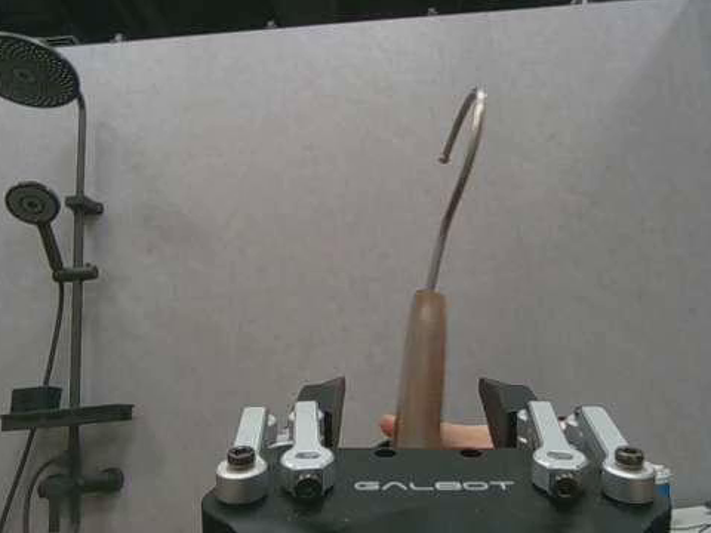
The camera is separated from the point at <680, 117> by 1.6 m.
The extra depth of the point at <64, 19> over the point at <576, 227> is 2.5 m.
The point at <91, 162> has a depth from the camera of 1.7 m.
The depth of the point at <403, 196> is 1.6 m.
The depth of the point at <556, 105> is 1.6 m.
